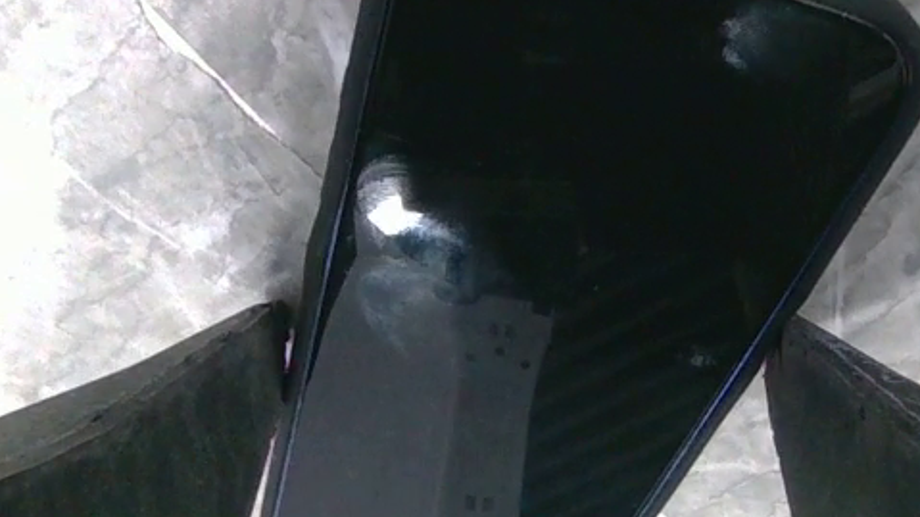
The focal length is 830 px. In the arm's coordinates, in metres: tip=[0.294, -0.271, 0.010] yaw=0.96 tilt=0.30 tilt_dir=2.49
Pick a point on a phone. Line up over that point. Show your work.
Phone: pixel (636, 91)
Going straight down, the gripper lands at: (524, 323)
Gap right in the image ≈ 0.017 m
Gap up in the image ≈ 0.049 m
Image right, in the arm's axes = (cos(yaw), sin(yaw)) = (cos(0.96), sin(0.96)) = (0.574, 0.819)
Image up, in the arm's axes = (-sin(yaw), cos(yaw)) = (-0.819, 0.574)
Move = gap right × image right + gap up × image up = 0.017 × (0.574, 0.819) + 0.049 × (-0.819, 0.574) = (-0.030, 0.042) m
Goal = tip + move = (0.294, -0.271) + (-0.030, 0.042) = (0.264, -0.229) m
Length of the move = √((-0.030)² + 0.042²) = 0.052 m
Lined up to begin with (within 0.02 m)? 0.052 ≥ 0.02, so no
